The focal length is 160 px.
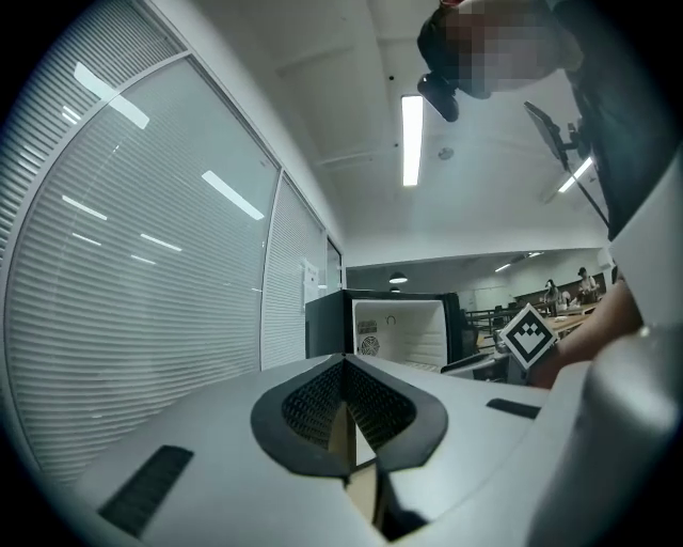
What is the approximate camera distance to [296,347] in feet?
4.027

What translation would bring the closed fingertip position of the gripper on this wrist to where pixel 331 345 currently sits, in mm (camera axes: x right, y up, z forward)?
(-33, -119, 273)

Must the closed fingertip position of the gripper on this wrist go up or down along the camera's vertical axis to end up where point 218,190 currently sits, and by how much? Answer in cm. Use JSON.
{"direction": "up", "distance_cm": 50.0}

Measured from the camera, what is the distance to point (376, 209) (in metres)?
3.176

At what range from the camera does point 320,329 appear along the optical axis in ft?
1.505

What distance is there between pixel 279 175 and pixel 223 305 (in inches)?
43.34

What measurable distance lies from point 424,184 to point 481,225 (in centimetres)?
158.1

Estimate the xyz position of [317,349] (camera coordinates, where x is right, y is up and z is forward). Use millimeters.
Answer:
(-74, -227, 471)

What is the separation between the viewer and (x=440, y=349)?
0.492 meters

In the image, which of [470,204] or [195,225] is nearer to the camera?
[195,225]

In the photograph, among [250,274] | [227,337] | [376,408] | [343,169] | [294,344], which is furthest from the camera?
[343,169]

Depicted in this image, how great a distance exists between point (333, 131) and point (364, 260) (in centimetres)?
216.8

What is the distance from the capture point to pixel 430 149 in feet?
5.679

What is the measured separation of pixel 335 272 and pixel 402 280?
1.851m

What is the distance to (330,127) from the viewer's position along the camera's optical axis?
5.219 ft

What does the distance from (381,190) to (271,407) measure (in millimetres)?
3152

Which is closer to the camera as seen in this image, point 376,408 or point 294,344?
point 376,408

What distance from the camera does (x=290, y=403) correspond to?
60 millimetres

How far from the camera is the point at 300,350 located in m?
1.285

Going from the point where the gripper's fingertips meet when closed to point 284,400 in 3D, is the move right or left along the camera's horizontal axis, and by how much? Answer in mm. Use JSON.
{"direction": "left", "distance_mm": 32}

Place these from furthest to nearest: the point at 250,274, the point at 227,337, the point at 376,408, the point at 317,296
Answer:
the point at 317,296 > the point at 250,274 > the point at 227,337 > the point at 376,408

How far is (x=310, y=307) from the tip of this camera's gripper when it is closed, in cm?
49.8

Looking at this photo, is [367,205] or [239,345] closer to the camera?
[239,345]

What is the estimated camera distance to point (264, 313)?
3.066 ft

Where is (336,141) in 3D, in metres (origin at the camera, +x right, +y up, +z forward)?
(-0.061, 1.809, 1.786)

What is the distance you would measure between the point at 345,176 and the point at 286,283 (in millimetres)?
2105

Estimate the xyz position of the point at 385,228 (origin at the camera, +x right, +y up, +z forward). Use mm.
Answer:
(888, 969, 3081)
